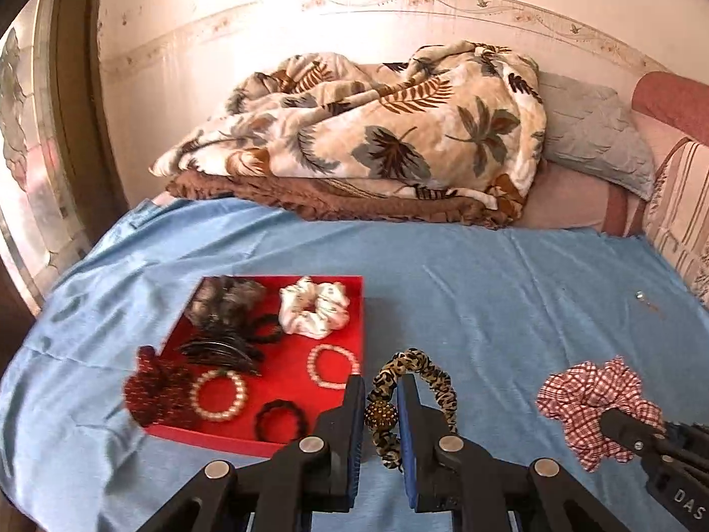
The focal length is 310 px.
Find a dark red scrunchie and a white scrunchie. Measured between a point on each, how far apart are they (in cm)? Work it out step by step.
Dark red scrunchie: pixel (153, 394), depth: about 23.4 cm
White scrunchie: pixel (314, 308), depth: about 37.2 cm
Difference across the image: about 16.4 cm
Depth difference = 37.2 - 23.4 = 13.8 cm
Distance = sqrt(difference across the image^2 + depth difference^2) = sqrt(16.4^2 + 13.8^2) = 21.4 cm
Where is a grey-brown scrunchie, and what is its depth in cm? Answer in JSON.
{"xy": [223, 300], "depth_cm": 33.0}
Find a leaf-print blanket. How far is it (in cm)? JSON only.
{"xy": [385, 131], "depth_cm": 49.7}
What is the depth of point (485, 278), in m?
0.467
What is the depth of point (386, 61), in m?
0.651
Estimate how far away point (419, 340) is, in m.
0.372
